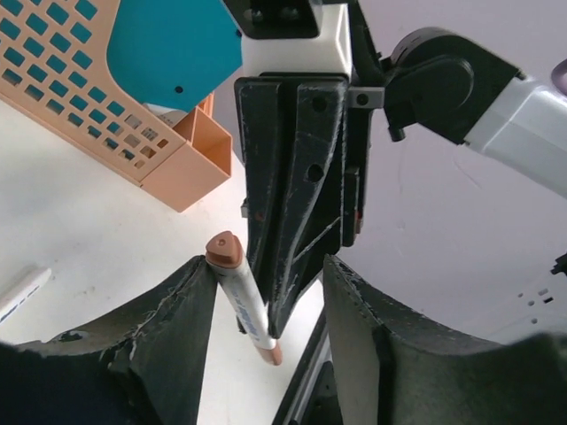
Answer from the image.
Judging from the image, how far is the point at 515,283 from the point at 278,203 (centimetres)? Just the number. 64.8
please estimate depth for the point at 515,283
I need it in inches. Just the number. 26.8
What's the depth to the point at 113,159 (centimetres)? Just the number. 41.8
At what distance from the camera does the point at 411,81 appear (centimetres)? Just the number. 24.3
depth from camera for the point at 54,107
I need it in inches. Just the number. 14.5
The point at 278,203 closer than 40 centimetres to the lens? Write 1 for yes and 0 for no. 1
